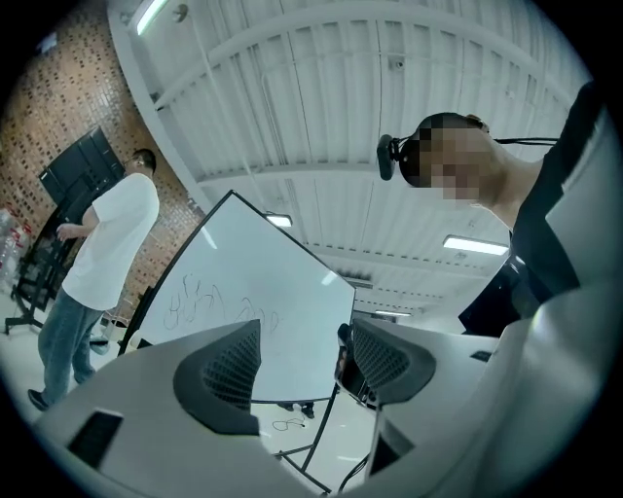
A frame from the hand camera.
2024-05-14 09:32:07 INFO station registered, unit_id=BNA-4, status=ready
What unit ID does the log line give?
BNA-4
What's the camera's distance to the whiteboard @ 248,302? I need it in inches. Tell me briefly.
24.1 inches.
How far does the camera sit from the surface at 275,232? I need it in inches. Tell me briefly.
Estimated at 32.0 inches.
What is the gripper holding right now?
The gripper doesn't appear to be holding anything.
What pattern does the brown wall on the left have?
Small brick-like blocks
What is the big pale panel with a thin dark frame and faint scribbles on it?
It is a whiteboard.
